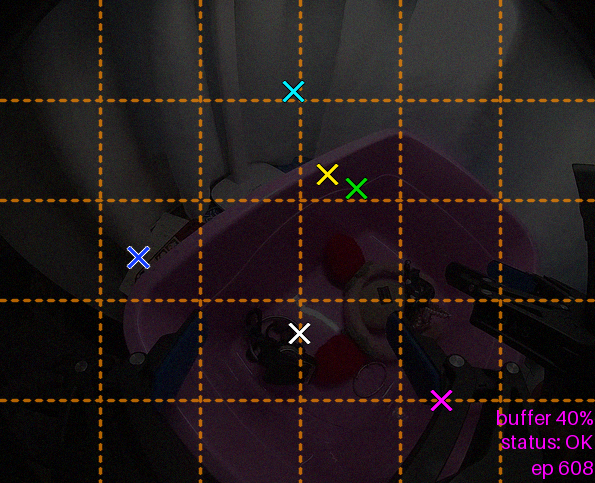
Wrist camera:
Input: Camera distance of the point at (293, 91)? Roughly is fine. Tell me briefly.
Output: The distance between the lens and the point at (293, 91) is 0.33 metres.
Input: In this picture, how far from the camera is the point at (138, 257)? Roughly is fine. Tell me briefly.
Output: Measured from the camera, the point at (138, 257) is 0.33 metres away.
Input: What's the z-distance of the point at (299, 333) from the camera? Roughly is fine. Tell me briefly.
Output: From the viewpoint of this photo, the point at (299, 333) is 0.29 metres away.
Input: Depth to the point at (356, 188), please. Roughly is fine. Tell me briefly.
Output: Looking through the camera, the point at (356, 188) is about 0.26 metres away.
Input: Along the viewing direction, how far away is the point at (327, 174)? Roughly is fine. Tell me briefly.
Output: The camera is separated from the point at (327, 174) by 0.20 metres.
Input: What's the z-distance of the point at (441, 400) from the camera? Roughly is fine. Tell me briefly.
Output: Along the camera's viewing axis, the point at (441, 400) is 0.05 metres out.
